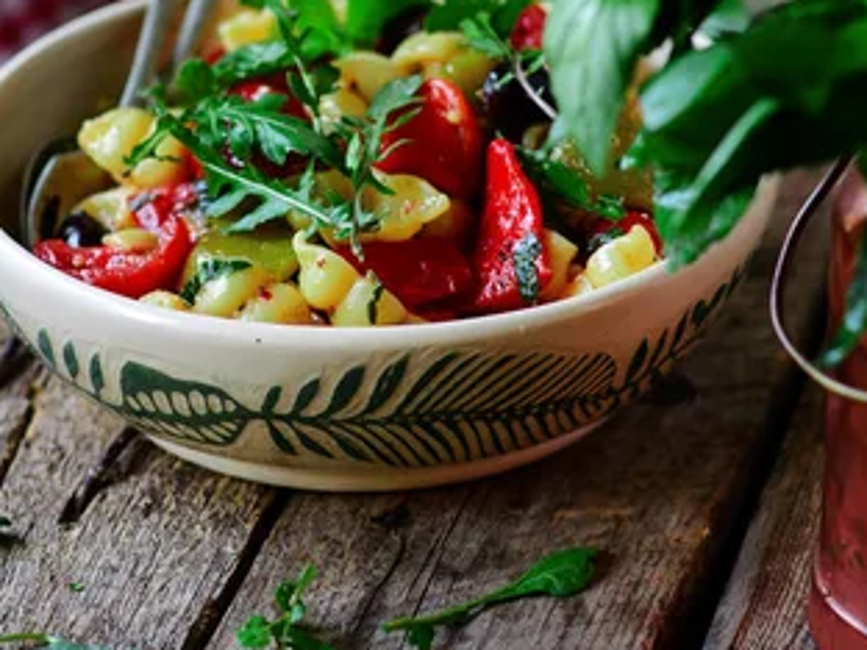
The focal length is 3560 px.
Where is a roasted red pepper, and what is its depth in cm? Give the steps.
Position in the image: (509, 237)
Endpoints: (509, 143), (509, 309)
Size in the image = 309 - 143 = 166 px
Actual size ~ 4.8 cm
Distance = focal length * actual size / size in the image = 3560 * 4.8 / 166 = 102.9 cm
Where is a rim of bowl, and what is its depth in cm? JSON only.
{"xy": [276, 329], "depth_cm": 98.4}
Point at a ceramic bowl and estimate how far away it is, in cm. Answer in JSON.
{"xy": [312, 368], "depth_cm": 98.5}
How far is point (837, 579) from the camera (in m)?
0.97
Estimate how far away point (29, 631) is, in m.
0.98
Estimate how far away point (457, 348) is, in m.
0.99
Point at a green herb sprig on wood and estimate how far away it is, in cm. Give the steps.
Position in the image: (526, 584)
Endpoints: (384, 631), (598, 554)
Size in the image = sqrt((598 - 384)**2 + (631 - 554)**2) = 227 px
Actual size ~ 6.4 cm
Distance = focal length * actual size / size in the image = 3560 * 6.4 / 227 = 100.4 cm
